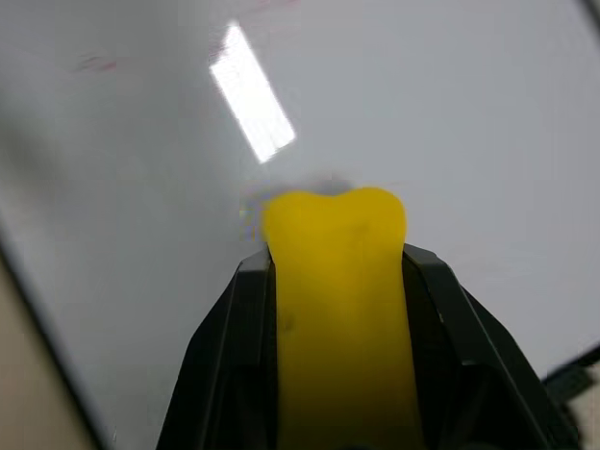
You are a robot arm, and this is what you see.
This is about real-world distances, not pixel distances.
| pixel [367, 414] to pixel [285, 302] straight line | 0.026 m |
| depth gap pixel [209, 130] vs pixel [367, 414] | 0.042 m |
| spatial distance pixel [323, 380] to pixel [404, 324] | 0.020 m |
